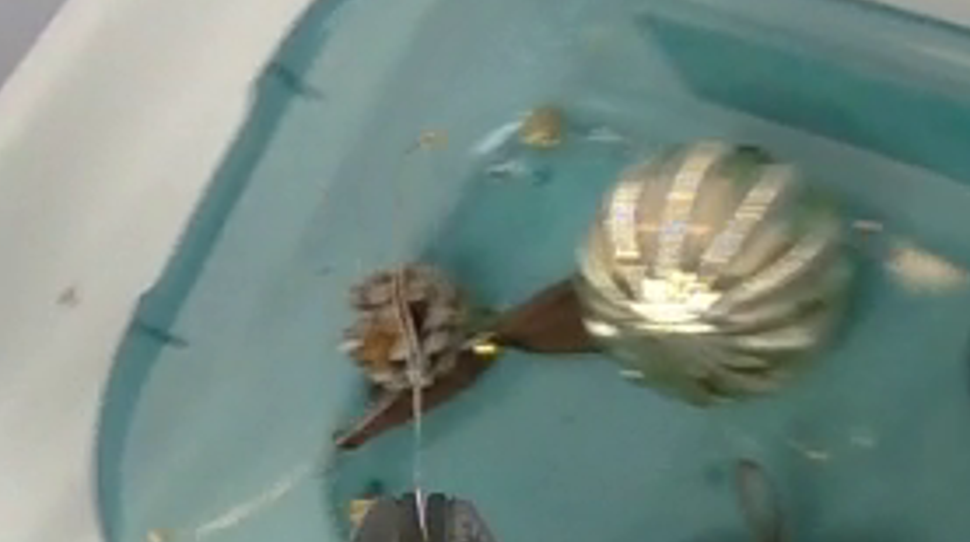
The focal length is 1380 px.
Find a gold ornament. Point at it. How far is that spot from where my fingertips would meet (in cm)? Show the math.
Where the fingertips would meet: pixel (424, 523), depth ≈ 14.9 cm
Gold ornament: pixel (712, 271), depth ≈ 36.5 cm
Forward = object depth - fingertip depth = 36.5 - 14.9 = 21.6 cm
Right of the fingertips ≈ 7.5 cm
Down from the fingertips ≈ -4.3 cm
Straight-line distance = √(forward² + right² + down²) = √(21.6² + 7.5² + (-4.3)²) = 23.3 cm
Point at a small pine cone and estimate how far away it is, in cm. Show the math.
Location: (376, 344)
Opposite edges: (406, 267), (406, 386)
Size in pixels = 386 - 267 = 119 px
Real size ≈ 4.1 cm
Depth = focal length · real size / size in pixels = 1380 · 4.1 / 119 = 47.5 cm
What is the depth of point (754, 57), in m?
0.387
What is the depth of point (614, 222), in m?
0.386
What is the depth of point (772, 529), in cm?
40.6
